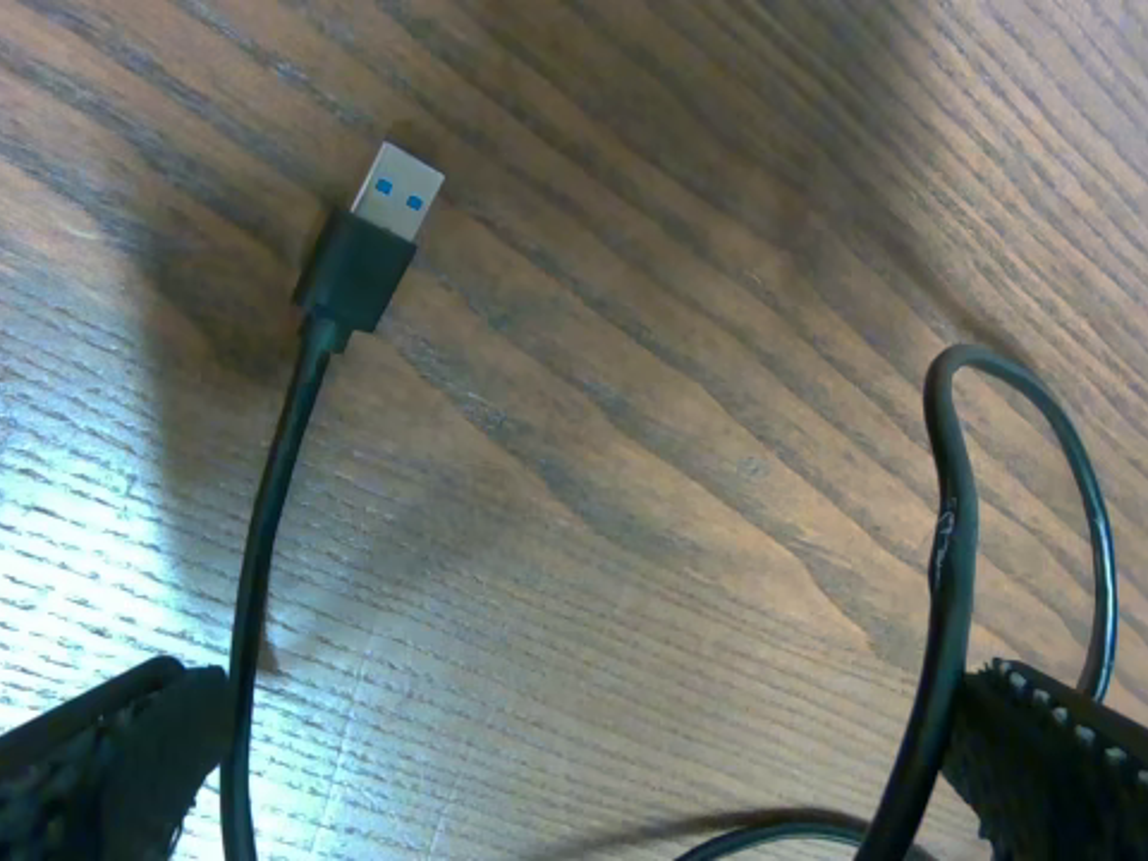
- the USB plug located at [362, 252] maximum length: 3 centimeters
- the USB plug located at [362, 252] distance from lens: 13 centimeters
